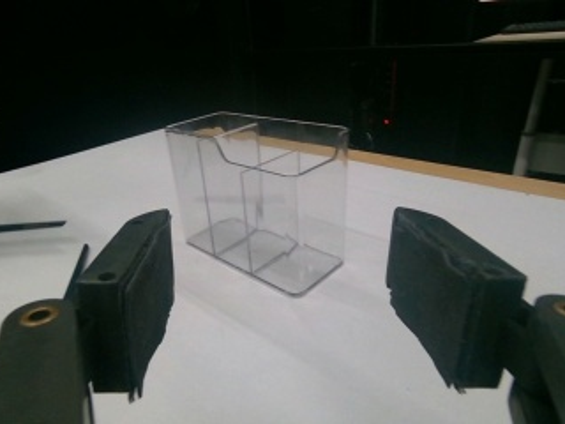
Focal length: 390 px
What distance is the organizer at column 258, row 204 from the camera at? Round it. About 24 cm
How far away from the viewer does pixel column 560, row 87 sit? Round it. About 146 cm
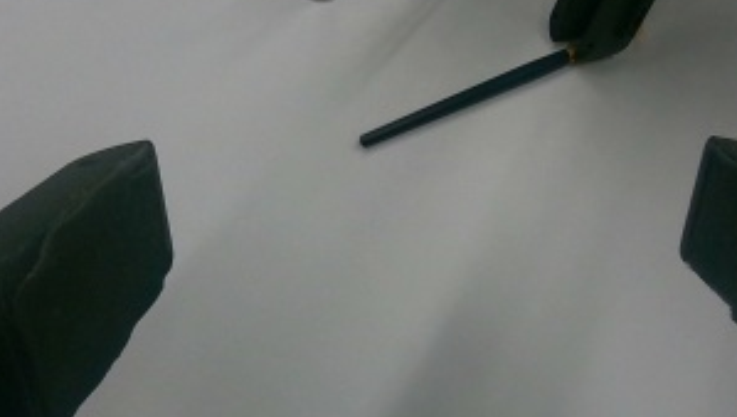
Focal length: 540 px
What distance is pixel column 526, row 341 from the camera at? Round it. About 18 cm
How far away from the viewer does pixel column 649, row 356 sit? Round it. About 18 cm
